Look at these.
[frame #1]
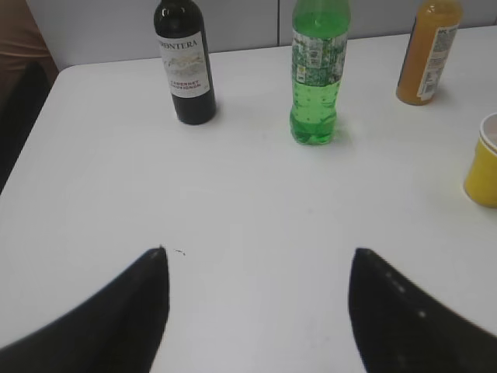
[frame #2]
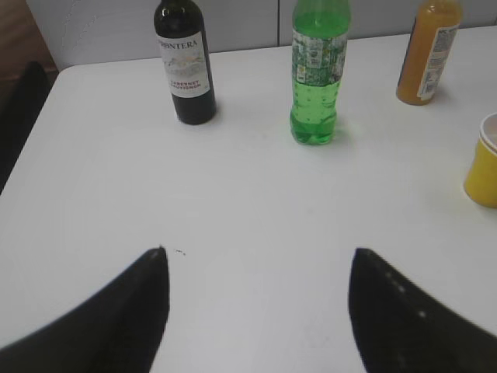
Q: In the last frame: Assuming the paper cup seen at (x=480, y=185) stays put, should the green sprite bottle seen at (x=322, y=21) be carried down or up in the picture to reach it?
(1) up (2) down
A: (2)
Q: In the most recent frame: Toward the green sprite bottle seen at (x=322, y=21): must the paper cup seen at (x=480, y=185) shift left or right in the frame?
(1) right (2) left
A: (2)
